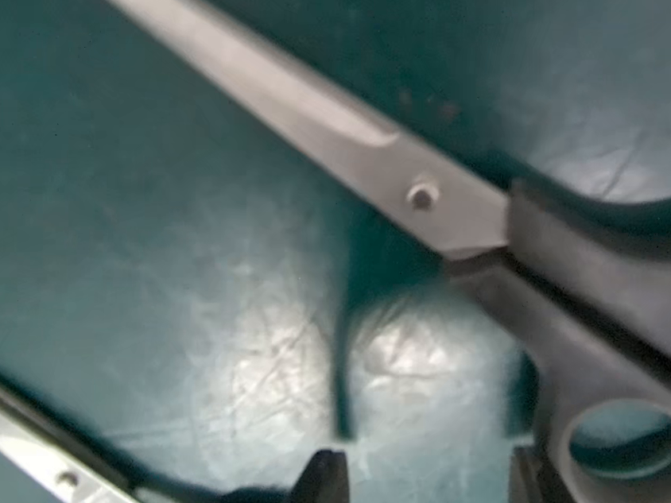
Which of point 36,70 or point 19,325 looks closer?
point 36,70

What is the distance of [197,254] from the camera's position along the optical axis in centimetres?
9.2

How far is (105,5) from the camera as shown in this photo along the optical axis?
0.07 meters

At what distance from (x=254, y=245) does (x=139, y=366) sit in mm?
32

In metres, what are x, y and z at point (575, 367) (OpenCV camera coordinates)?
(0.040, 0.018, 0.087)

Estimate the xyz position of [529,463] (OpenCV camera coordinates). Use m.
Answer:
(0.033, 0.033, 0.089)

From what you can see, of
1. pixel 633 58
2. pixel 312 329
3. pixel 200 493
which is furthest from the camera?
pixel 200 493

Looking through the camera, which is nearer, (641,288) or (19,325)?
(641,288)

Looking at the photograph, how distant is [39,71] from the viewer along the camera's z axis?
80mm

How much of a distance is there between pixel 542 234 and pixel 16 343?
0.09 m

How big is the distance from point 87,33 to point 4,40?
1.2 centimetres

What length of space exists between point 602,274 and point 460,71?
0.04m

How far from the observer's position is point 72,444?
0.367 ft

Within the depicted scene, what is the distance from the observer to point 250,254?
0.09m

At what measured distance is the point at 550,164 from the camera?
0.258 feet

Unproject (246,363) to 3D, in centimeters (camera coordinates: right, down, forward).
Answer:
(-1.5, 1.8, 10.1)

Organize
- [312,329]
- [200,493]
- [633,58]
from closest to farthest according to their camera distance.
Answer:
[633,58] < [312,329] < [200,493]

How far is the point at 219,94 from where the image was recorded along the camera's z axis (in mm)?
79

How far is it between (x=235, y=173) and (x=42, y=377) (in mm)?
54

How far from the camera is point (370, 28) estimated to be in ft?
0.23

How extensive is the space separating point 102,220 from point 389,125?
4.8 cm

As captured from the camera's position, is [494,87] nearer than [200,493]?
Yes

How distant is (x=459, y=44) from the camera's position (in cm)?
7.2
